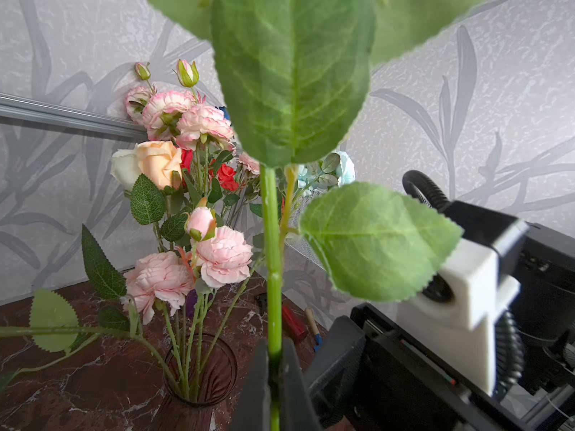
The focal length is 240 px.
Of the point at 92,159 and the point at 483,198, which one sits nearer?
the point at 92,159

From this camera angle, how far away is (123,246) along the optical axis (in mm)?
683

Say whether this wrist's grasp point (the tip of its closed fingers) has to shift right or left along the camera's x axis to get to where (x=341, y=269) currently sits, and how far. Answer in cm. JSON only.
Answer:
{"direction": "right", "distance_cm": 2.1}

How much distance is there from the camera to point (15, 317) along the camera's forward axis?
463 millimetres

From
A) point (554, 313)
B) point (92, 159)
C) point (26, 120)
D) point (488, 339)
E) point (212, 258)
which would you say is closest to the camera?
point (488, 339)

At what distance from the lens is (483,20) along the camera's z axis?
594 mm

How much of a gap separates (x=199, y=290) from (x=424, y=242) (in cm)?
23.5

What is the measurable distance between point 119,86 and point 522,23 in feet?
2.952

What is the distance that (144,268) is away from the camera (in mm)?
255

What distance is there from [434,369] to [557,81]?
740 mm

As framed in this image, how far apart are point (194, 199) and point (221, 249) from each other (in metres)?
0.077

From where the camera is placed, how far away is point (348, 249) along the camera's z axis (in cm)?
7.1

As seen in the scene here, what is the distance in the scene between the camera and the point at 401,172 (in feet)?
2.338

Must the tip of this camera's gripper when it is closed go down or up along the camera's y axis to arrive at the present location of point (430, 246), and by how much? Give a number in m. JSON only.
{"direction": "up", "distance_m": 0.042}

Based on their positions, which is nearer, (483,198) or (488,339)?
(488,339)

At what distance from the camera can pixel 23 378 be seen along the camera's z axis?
39.2cm

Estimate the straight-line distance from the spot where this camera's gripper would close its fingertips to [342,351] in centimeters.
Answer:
6.0

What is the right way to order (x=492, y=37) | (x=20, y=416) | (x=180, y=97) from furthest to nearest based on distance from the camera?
(x=492, y=37)
(x=20, y=416)
(x=180, y=97)

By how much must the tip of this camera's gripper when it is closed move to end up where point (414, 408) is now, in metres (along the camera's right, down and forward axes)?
(0.071, 0.043, 0.034)

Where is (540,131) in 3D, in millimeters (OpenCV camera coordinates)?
(565, -175, 568)

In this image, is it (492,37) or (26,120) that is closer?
(26,120)

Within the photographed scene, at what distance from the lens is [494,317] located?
0.326 feet

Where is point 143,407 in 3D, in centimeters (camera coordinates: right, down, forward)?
(-26.3, 32.8, 43.0)

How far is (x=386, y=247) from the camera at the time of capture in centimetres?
7.0

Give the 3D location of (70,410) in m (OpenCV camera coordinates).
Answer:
(-0.361, 0.303, 0.385)

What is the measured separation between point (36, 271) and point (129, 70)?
18.74 inches

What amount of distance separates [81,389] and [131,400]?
3.40 inches
